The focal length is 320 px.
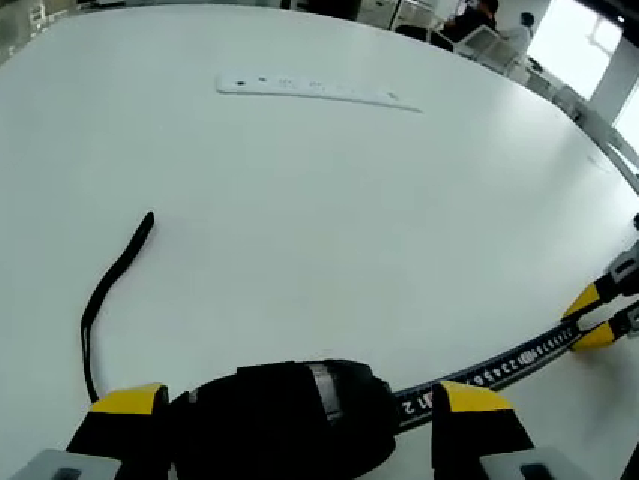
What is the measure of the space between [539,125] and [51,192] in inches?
39.08

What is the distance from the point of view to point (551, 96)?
12.134 feet

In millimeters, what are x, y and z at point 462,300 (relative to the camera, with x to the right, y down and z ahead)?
(114, 49, 233)

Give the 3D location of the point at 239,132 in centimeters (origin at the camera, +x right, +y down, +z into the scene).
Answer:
(-7.8, -10.4, 29.0)

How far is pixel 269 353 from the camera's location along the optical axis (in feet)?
0.570

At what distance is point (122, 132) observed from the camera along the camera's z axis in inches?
9.93

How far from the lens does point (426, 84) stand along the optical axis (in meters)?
0.539

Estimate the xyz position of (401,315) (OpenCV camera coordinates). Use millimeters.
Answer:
(57, 53, 211)

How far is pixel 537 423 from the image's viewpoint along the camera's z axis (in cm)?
17.6

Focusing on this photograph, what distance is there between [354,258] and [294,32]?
553mm

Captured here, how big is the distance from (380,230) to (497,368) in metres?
0.146

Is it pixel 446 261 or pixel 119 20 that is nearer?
pixel 446 261

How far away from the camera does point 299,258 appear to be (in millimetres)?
219

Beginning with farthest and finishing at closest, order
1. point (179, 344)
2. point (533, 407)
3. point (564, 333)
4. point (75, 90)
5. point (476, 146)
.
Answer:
point (476, 146), point (75, 90), point (564, 333), point (533, 407), point (179, 344)

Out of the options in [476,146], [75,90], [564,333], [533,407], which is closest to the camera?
[533,407]

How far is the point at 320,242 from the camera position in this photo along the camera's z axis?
232 mm

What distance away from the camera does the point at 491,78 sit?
0.823m

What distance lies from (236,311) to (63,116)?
0.989 feet

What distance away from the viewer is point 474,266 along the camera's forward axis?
10.25 inches

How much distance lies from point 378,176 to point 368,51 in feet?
1.422

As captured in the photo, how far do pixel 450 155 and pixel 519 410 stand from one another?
0.308m

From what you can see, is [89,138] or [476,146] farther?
[476,146]

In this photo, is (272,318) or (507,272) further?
(507,272)
